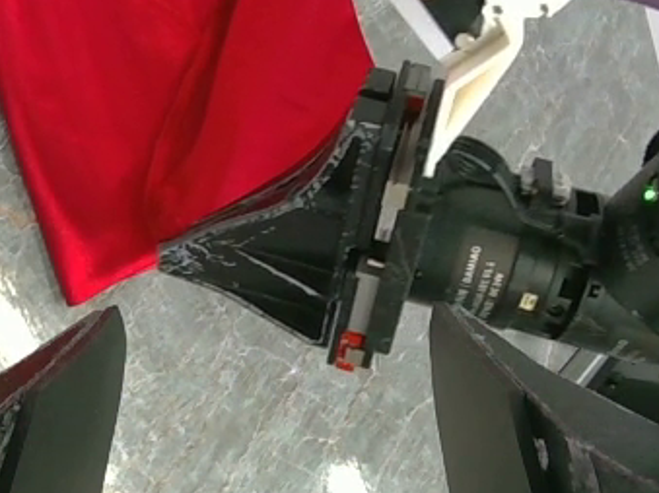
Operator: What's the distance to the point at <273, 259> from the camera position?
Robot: approximately 29 centimeters
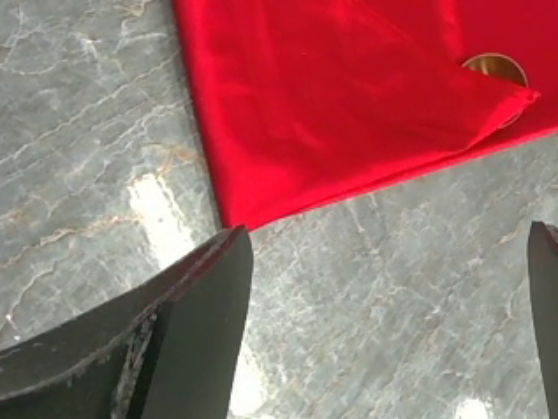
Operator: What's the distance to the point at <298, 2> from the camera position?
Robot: approximately 37 centimeters
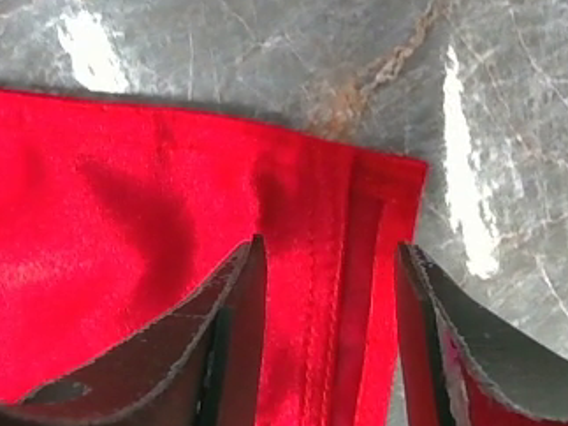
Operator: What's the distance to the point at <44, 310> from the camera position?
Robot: approximately 17 centimeters
